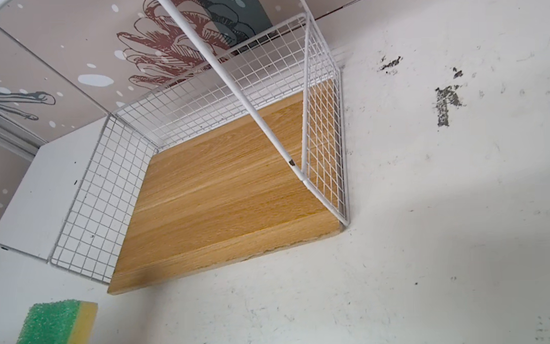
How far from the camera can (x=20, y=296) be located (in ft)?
1.843

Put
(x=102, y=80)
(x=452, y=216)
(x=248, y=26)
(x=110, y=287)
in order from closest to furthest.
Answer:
(x=452, y=216) < (x=110, y=287) < (x=248, y=26) < (x=102, y=80)

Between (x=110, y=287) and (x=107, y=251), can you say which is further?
(x=107, y=251)

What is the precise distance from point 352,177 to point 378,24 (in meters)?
0.211

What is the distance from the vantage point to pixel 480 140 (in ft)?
0.872

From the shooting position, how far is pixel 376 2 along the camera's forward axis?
448 mm

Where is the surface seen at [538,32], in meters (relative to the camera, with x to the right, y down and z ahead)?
(0.247, -0.124, 0.285)

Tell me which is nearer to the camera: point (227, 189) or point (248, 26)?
point (227, 189)

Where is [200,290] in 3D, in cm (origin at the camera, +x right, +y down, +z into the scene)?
(-7.2, 11.4, 36.4)

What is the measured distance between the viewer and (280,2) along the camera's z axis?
543 millimetres

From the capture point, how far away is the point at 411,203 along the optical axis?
0.275m

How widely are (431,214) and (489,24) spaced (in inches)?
8.18

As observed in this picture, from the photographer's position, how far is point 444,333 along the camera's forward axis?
0.697 ft

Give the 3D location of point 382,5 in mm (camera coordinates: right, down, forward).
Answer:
(143, -203, 437)

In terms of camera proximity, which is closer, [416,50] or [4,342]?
[416,50]

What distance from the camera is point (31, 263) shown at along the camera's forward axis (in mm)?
596

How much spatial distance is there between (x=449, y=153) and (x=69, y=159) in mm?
695

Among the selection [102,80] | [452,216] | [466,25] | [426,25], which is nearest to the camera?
[452,216]

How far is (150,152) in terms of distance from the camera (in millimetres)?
574

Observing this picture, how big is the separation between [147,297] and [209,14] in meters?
0.408

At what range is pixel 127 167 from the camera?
1.923ft

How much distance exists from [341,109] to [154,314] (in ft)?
0.947

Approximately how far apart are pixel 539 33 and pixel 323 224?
26.2 centimetres
